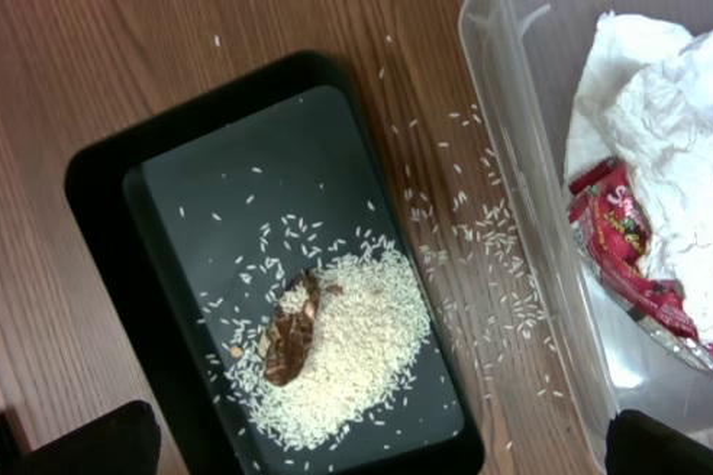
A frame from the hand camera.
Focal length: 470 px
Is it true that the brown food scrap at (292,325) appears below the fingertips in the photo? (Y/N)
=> N.
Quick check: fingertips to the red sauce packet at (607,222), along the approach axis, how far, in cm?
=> About 17.6cm.
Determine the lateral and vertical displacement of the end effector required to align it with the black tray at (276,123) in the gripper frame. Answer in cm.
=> To line the gripper up with the black tray at (276,123) in its own frame, it should move 6.9cm to the left and 2.1cm up.
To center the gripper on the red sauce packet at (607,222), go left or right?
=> That's right.
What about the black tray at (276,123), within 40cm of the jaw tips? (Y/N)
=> Y
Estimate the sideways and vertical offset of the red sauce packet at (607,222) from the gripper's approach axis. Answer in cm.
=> To center the red sauce packet at (607,222) on the tool axis, the gripper moves 12.5cm to the right and 2.3cm down.
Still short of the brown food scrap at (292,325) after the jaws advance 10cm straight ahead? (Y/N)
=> Y
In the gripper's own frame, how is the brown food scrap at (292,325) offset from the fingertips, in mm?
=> You'd move 59mm to the left, 93mm down and 178mm forward.
